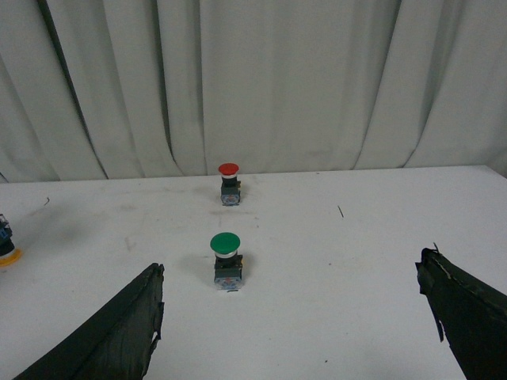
How far across, left or right, is the green button from the jaws? Use a full sentence.
Seen from the wrist camera, the green button is offset from the fingertips by 4.6 centimeters to the left.

How far forward of the tool tip is the green button, along the tool axis? Use a full sentence.
The approach depth from the fingertips to the green button is about 23.6 centimeters.

